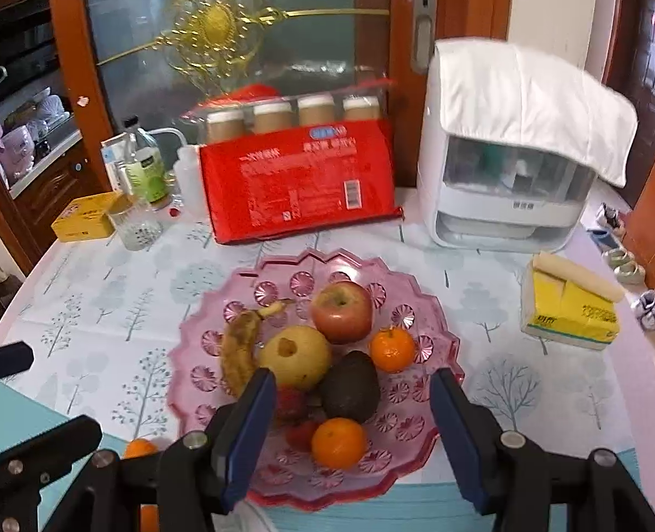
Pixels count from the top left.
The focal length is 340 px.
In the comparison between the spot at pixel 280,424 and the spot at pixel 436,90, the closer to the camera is the spot at pixel 280,424.
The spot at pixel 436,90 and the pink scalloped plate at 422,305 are 24.8 centimeters apart.
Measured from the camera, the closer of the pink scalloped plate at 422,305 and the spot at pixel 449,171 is the pink scalloped plate at 422,305.
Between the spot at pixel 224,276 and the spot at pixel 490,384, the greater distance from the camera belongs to the spot at pixel 224,276.
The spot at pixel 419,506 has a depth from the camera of 23.8 centimeters.
